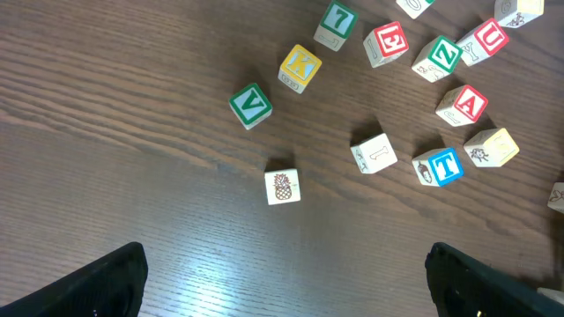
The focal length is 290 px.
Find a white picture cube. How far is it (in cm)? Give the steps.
Pixel: (373, 152)
Edge pixels: (367, 140), (380, 169)
Size in the image = sqrt((380 - 367)^2 + (169 - 140)^2) = 32 px
Actual size: about 3.1 cm
Depth = focal length * actual size / size in the image = 290 * 3.1 / 32 = 28.1 cm
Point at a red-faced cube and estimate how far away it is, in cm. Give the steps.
Pixel: (386, 45)
Edge pixels: (379, 27), (391, 60)
Size in the image = sqrt((391 - 379)^2 + (60 - 27)^2) = 35 px
Actual size: about 3.4 cm
Depth = focal length * actual size / size in the image = 290 * 3.4 / 35 = 28.2 cm
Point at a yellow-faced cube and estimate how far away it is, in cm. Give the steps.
Pixel: (300, 66)
Edge pixels: (287, 85), (310, 53)
Size in the image = sqrt((310 - 287)^2 + (85 - 53)^2) = 39 px
Actual size: about 3.8 cm
Depth = focal length * actual size / size in the image = 290 * 3.8 / 39 = 28.3 cm
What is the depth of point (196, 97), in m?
0.289
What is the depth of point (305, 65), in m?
0.269
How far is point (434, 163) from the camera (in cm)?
28.0
